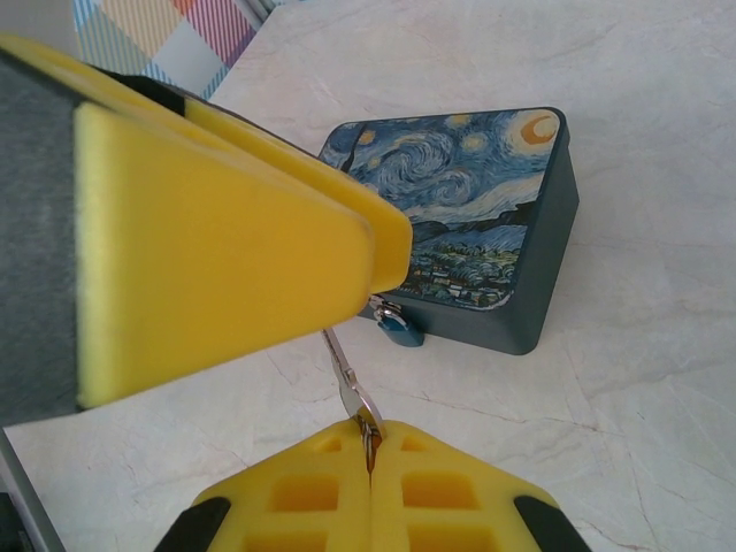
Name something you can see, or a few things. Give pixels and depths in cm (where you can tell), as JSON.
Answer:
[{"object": "marbled tabletop", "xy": [644, 344], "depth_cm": 24.4}, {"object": "tiny bluish padlock", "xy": [401, 329], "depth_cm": 29.4}, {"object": "thin metal key", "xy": [347, 385]}, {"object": "Starry Night painted tin box", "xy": [460, 219], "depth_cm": 25.0}]

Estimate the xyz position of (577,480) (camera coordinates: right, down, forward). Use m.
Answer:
(0.111, 0.104, 0.231)

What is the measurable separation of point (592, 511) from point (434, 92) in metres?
0.362

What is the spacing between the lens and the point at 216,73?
75.1 cm

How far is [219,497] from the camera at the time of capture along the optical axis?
0.064 metres

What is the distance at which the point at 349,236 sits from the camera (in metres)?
0.063

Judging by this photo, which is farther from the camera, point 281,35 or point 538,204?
point 281,35

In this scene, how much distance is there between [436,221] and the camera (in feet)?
0.845

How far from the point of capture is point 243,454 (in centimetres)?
34.2

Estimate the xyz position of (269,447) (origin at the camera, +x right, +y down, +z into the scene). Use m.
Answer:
(-0.069, 0.126, 0.333)

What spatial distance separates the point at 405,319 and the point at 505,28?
0.312m

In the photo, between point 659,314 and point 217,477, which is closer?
point 659,314

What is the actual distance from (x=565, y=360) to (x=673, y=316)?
0.061m

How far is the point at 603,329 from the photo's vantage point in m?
0.259

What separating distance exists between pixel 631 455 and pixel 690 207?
15.0cm

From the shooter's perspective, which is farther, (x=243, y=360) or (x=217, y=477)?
(x=243, y=360)

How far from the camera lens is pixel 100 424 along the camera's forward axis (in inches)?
17.48

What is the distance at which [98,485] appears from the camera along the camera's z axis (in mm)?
405
